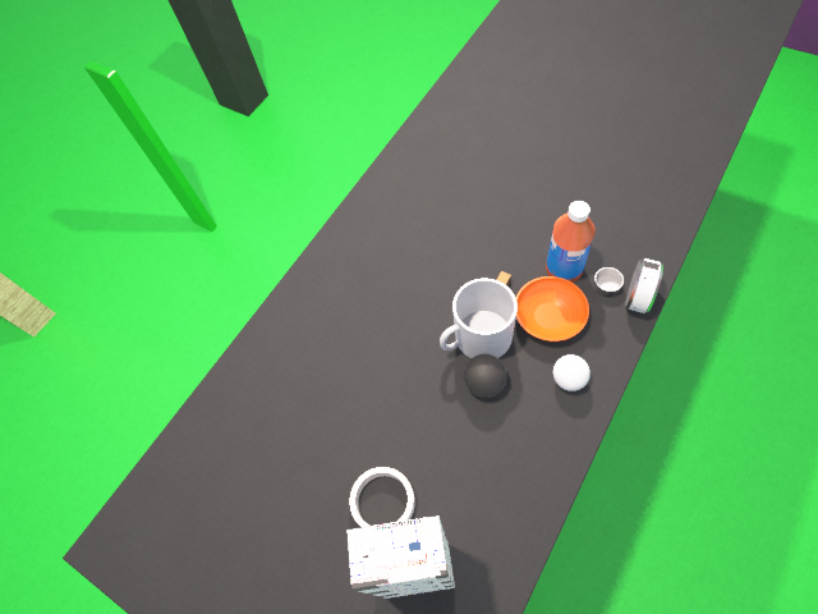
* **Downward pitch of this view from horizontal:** 61 degrees
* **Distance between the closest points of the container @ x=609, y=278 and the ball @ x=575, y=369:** 5.3 inches
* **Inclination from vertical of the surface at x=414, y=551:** 90 degrees
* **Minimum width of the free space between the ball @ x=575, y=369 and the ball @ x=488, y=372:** 2.8 inches
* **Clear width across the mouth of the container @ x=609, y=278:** 1.7 inches
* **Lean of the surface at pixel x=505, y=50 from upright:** 90 degrees
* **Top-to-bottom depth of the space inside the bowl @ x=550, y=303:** 1.1 inches
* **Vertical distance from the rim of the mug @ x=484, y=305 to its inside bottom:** 3.8 inches
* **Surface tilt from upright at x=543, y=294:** 59 degrees
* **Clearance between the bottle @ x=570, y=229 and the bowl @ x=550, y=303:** 0.3 inches
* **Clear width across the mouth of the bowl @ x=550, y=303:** 4.4 inches
